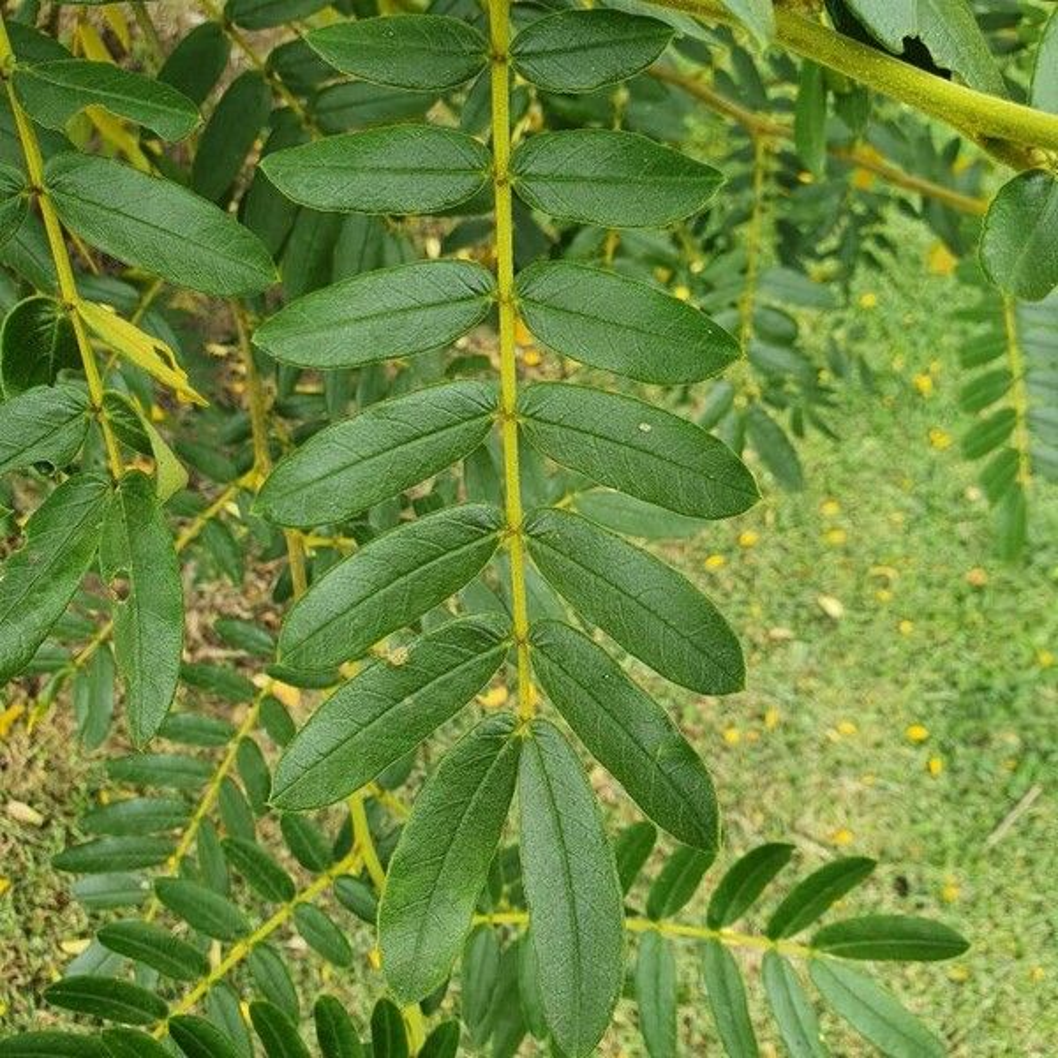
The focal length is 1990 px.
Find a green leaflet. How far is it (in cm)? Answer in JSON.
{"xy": [447, 857], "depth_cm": 33.7}
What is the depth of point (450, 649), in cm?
35.6
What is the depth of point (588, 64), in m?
0.369
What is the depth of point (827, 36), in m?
0.346
